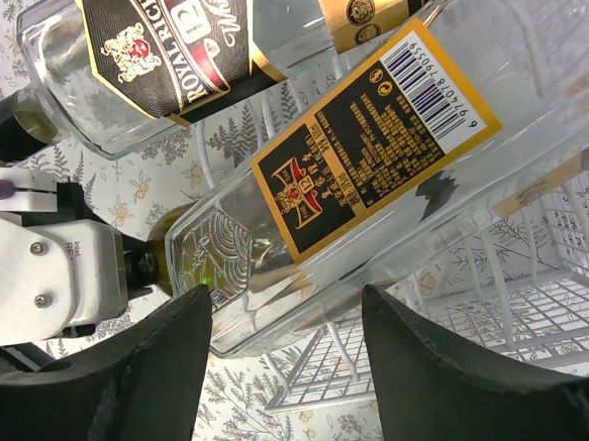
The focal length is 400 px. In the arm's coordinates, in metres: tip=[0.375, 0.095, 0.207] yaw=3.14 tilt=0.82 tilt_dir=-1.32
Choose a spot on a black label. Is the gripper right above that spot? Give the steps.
Black label: at (175, 53)
Spot straight below the gripper: (285, 295)
Error right in the picture ≈ -0.040 m
Error up in the picture ≈ 0.091 m
Picture right, in the arm's axes = (cos(yaw), sin(yaw)) = (cos(3.14), sin(3.14)) = (-1.000, 0.002)
Picture up, in the arm's axes = (-sin(yaw), cos(yaw)) = (-0.002, -1.000)
Move = error right × picture right + error up × picture up = -0.040 × (-1.000, 0.002) + 0.091 × (-0.002, -1.000) = (0.040, -0.091) m
Target = tip + move = (0.375, 0.095) + (0.040, -0.091) = (0.415, 0.004) m
Length of the move = √(0.040² + (-0.091)²) = 0.099 m
Lined up (within 0.02 m)? 0.099 ≥ 0.02, so no
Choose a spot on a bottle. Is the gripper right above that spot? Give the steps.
Bottle: at (484, 93)
Spot straight below the gripper: (285, 295)
Error right in the picture ≈ 0.065 m
Error up in the picture ≈ 0.065 m
Picture right, in the arm's axes = (cos(yaw), sin(yaw)) = (cos(3.14), sin(3.14)) = (-1.000, 0.002)
Picture up, in the arm's axes = (-sin(yaw), cos(yaw)) = (-0.002, -1.000)
Move = error right × picture right + error up × picture up = 0.065 × (-1.000, 0.002) + 0.065 × (-0.002, -1.000) = (-0.065, -0.065) m
Target = tip + move = (0.375, 0.095) + (-0.065, -0.065) = (0.310, 0.030) m
Length of the move = √((-0.065)² + (-0.065)²) = 0.092 m
Lined up (within 0.02 m)? 0.092 ≥ 0.02, so no
